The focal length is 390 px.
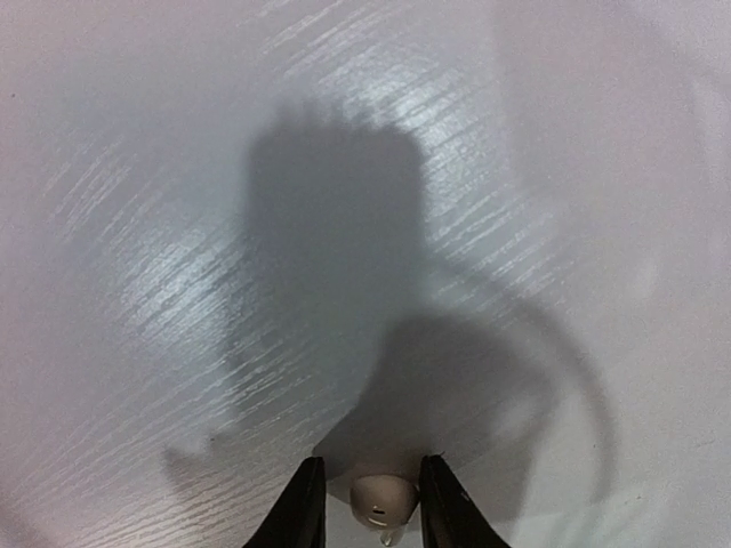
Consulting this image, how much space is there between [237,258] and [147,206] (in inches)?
0.97

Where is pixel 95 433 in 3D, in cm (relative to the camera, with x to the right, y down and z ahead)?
(-8.5, 5.0, 9.4)

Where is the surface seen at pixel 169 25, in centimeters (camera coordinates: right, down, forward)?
(-4.4, -5.5, 6.7)

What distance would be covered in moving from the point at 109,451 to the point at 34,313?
0.049 metres

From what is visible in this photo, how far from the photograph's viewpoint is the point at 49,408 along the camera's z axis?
0.305 feet

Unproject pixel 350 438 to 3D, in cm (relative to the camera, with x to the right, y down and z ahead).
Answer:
(-0.4, 4.2, 9.1)

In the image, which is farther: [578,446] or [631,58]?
[578,446]

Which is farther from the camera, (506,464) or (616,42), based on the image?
(506,464)

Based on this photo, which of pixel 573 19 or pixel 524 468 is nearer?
pixel 573 19

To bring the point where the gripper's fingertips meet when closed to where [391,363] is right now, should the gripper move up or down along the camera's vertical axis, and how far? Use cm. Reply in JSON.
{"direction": "up", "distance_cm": 3.2}

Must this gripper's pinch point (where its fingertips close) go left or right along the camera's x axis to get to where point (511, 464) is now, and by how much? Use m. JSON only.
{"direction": "right", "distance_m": 0.039}

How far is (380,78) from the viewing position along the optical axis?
7.1 cm

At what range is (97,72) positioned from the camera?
69 millimetres

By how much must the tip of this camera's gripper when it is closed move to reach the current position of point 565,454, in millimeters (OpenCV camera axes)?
(56, 0, 1)

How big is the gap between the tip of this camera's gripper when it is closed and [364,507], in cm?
1.0

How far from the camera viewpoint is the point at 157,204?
0.254 feet

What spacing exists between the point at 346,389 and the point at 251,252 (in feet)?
0.124

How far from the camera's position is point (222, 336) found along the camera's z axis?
8.5 centimetres

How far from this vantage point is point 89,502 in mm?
104

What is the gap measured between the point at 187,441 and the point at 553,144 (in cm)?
11.8

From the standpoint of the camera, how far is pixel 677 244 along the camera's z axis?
79mm

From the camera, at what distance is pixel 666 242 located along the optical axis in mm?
79

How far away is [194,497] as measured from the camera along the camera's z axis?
99 mm

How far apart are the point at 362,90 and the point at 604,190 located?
2.27 inches

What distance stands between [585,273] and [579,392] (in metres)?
0.033
